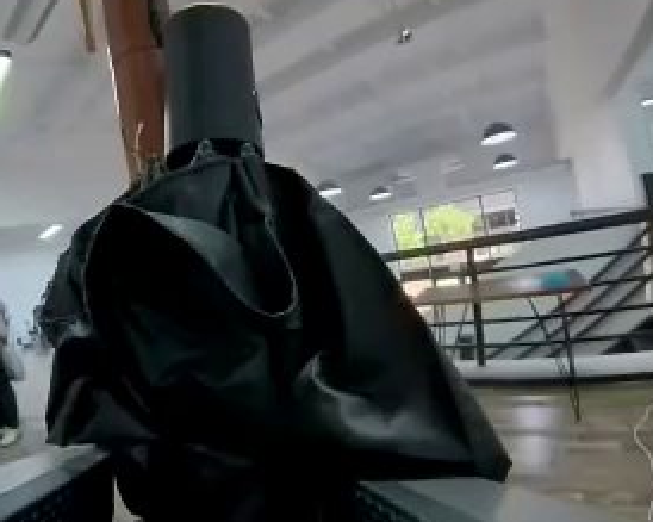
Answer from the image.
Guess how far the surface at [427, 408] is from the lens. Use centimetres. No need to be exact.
9 centimetres
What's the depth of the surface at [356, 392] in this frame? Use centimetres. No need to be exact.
9 centimetres
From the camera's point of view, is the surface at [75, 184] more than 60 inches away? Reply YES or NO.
YES
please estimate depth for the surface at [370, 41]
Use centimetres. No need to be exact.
370 centimetres
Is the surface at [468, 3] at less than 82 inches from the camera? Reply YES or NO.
NO
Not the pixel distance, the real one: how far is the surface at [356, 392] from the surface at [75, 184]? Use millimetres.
4650 millimetres
